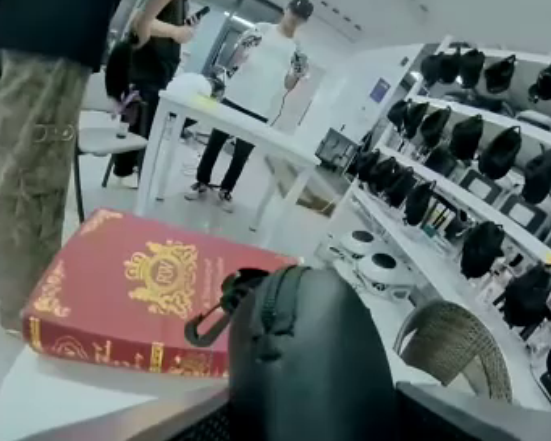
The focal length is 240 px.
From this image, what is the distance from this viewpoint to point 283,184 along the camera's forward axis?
319.0 centimetres

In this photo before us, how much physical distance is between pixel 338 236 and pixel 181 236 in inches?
69.76

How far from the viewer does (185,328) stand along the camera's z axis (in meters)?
0.188

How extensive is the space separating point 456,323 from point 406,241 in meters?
0.653

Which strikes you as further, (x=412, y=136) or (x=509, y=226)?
(x=412, y=136)

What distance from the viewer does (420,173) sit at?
125.4cm

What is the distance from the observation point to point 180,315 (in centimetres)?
20.1

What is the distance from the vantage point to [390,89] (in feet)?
14.517

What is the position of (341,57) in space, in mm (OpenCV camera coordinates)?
(1077, -3015, 4047)

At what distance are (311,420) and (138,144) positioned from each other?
1.515 meters

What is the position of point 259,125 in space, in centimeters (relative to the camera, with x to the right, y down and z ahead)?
(-10.4, -56.7, 145.8)

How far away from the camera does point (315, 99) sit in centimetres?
424.1

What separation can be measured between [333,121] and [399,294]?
3866 mm

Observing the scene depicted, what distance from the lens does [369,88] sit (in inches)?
172.25

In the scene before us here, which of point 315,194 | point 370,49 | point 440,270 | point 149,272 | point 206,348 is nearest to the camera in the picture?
point 206,348

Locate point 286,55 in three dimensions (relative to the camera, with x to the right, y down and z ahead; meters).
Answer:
(0.043, -1.173, 1.628)

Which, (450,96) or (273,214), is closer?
(450,96)

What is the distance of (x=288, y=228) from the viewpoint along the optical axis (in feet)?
7.615

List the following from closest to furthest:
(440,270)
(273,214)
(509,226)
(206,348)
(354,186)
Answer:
(206,348) < (509,226) < (440,270) < (354,186) < (273,214)

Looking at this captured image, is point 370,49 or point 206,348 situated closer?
point 206,348

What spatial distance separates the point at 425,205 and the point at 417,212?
0.054m

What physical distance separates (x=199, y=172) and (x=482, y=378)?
87.00 inches

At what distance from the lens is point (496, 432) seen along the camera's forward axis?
0.038 meters
